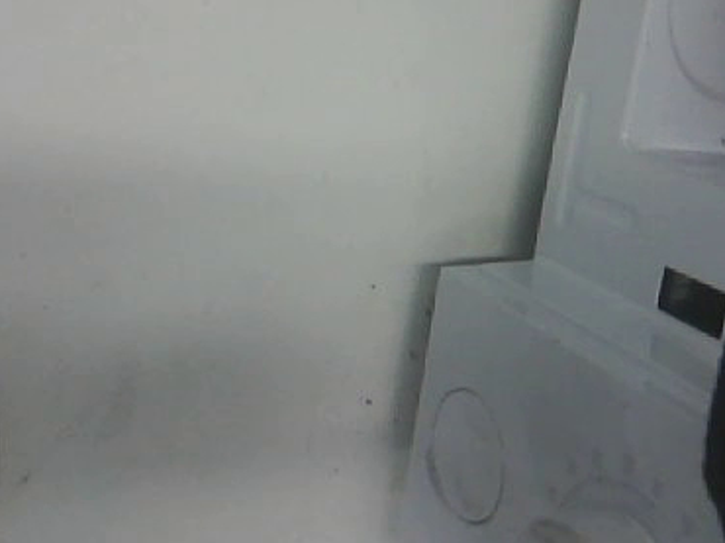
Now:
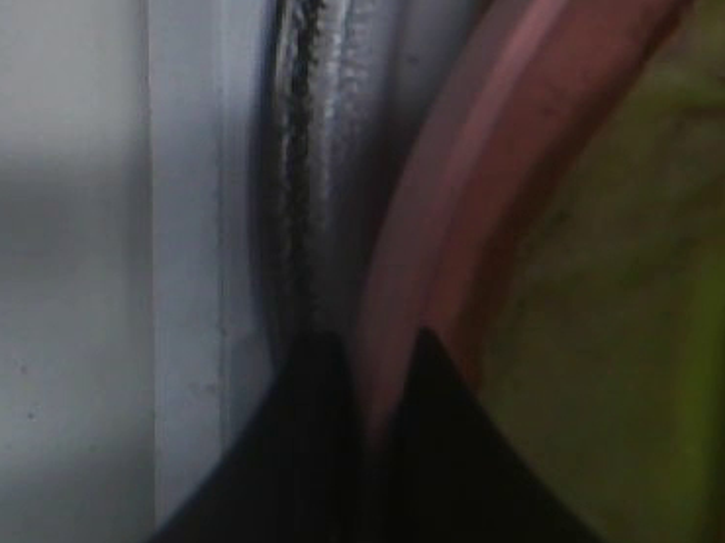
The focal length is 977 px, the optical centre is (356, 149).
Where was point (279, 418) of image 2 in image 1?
on the gripper
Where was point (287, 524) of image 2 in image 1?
on the gripper
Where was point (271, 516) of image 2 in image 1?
on the gripper
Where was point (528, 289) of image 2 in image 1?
out of view
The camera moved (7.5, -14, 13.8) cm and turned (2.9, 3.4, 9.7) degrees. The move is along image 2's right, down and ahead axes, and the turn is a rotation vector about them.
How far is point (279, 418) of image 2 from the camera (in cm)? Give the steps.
In image 1: it moves with the camera, so can't triangulate
Depth by eye: about 9.3 cm
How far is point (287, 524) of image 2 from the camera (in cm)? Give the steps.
In image 1: it moves with the camera, so can't triangulate
Depth by eye: about 7.6 cm
